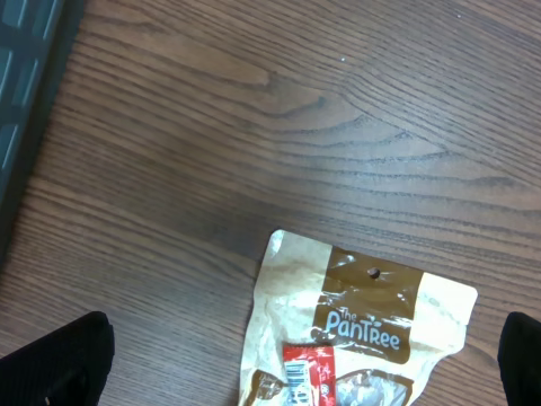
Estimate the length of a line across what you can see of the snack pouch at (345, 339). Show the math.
Physical size ≈ 13.7 cm
Opposite edges: (251, 314), (435, 364)
Size in pixels = √((435 - 251)² + (364 - 314)²) = 191 px
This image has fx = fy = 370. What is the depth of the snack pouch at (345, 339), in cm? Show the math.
Distance from the camera = focal length · physical size / size in pixels = 370 · 13.7 / 191 = 26.5 cm
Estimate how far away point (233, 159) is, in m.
0.25
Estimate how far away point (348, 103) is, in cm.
24.5
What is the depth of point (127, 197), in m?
0.25
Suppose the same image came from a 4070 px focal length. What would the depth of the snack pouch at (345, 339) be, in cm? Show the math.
Distance from the camera = focal length · physical size / size in pixels = 4070 · 13.7 / 191 = 291.9 cm
